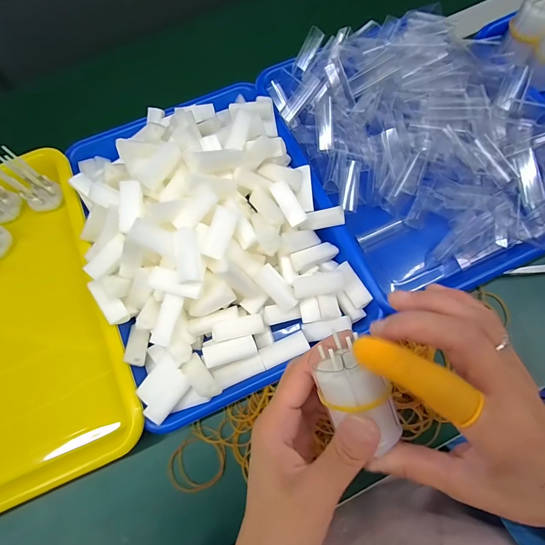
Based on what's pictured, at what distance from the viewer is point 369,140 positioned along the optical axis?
0.369 m

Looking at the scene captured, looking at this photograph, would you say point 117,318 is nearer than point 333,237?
Yes

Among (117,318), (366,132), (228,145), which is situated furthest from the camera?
(366,132)

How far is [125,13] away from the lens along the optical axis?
5.217 feet

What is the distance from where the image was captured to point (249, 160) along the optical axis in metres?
0.330

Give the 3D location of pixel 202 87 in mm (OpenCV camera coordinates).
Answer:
(-385, -1017, 1845)

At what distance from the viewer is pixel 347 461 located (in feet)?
0.547

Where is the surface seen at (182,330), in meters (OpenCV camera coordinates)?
(-0.081, 0.052, 0.299)

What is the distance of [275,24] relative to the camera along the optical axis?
1682 mm

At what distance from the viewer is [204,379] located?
0.888 feet

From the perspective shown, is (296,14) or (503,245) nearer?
(503,245)

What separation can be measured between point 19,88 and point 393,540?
201.9 cm

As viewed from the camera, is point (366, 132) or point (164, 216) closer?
point (164, 216)

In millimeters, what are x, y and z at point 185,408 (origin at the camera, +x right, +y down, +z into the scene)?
(-75, 117, 284)

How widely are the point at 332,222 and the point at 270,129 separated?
13.4 cm

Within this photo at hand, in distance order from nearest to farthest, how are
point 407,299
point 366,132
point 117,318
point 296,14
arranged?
1. point 407,299
2. point 117,318
3. point 366,132
4. point 296,14

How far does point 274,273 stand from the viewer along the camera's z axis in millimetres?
300

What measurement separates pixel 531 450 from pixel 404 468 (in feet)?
0.210

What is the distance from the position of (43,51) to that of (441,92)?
1888 millimetres

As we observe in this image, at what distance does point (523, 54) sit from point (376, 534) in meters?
0.503

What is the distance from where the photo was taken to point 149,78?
178.6 cm

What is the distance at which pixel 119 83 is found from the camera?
1.765m

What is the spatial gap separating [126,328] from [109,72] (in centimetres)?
189.5
